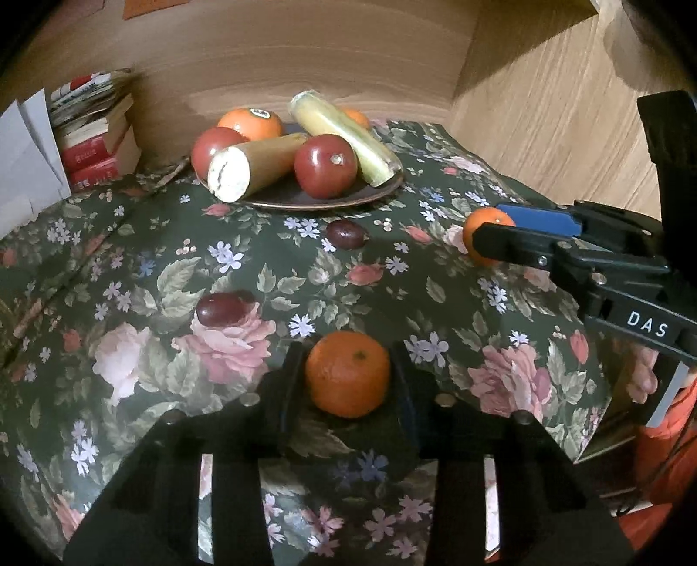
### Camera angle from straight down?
41 deg

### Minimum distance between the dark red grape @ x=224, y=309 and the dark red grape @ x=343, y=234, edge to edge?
3 inches

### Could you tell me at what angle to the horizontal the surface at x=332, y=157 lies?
50 deg

